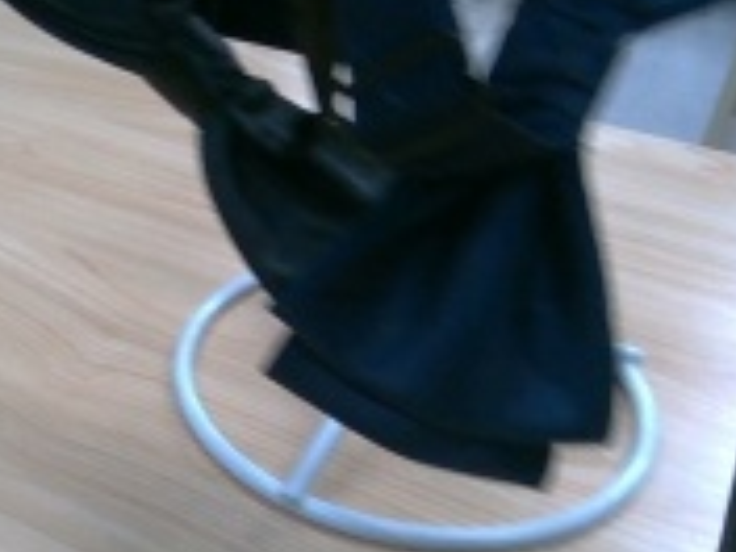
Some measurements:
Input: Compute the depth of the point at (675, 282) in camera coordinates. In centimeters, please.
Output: 34
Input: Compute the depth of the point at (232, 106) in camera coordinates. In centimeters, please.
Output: 18
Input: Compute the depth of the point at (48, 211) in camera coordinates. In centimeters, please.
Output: 33
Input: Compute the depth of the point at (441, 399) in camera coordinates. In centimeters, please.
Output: 14
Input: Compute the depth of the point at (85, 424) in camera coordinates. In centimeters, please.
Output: 23
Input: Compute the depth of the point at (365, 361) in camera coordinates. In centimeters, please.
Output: 14
